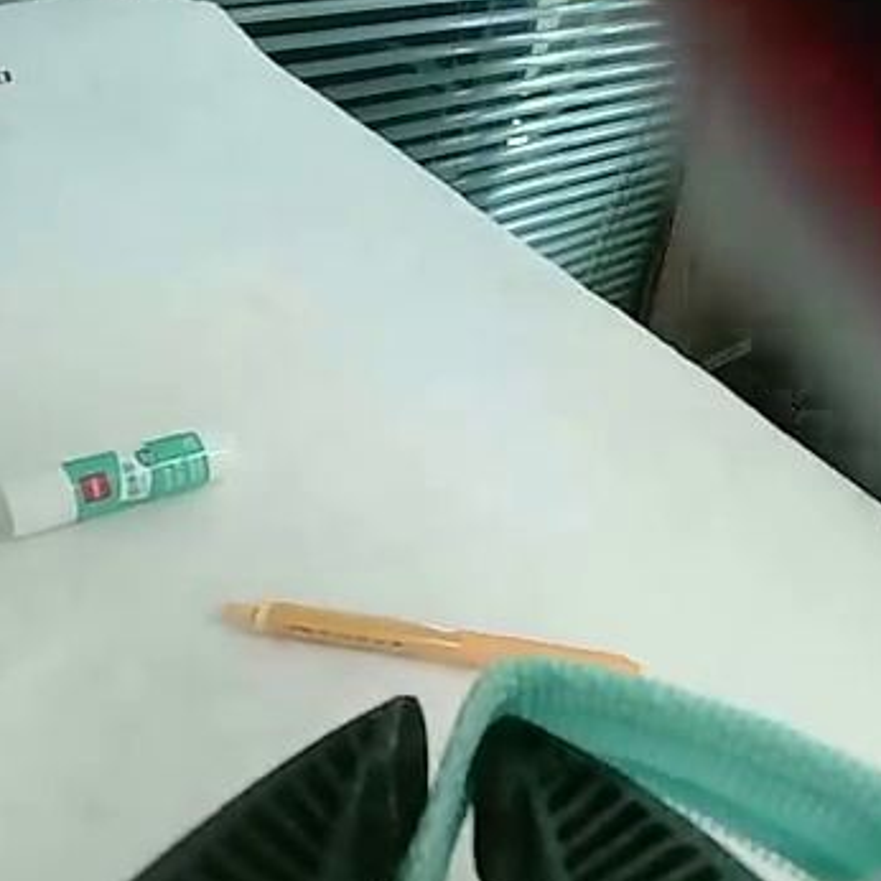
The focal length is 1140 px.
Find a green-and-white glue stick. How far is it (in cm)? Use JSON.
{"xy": [103, 482], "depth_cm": 29.6}
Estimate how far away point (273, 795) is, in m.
0.114
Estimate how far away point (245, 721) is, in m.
0.280
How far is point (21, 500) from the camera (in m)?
0.287
